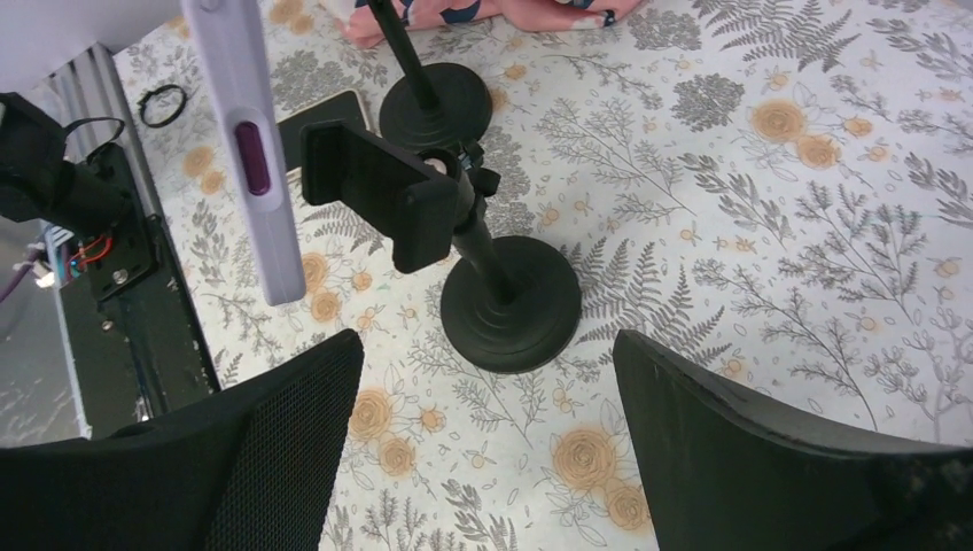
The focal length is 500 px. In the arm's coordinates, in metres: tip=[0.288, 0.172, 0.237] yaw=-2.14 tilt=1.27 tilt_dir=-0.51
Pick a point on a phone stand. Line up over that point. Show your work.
Phone stand: pixel (512, 289)
Where the gripper would land: (562, 426)
Error right in the picture ≈ -0.029 m
Error up in the picture ≈ 0.097 m
Picture right, in the arm's axes = (cos(yaw), sin(yaw)) = (cos(-2.14), sin(-2.14)) = (-0.539, -0.842)
Picture up, in the arm's axes = (-sin(yaw), cos(yaw)) = (0.842, -0.539)
Move = error right · picture right + error up · picture up = -0.029 · (-0.539, -0.842) + 0.097 · (0.842, -0.539) = (0.097, -0.028) m
Target = tip + move = (0.288, 0.172) + (0.097, -0.028) = (0.385, 0.144) m
Distance to move = √(0.097² + (-0.028)²) = 0.101 m
Lined up already (within 0.02 m)? 0.101 ≥ 0.02, so no
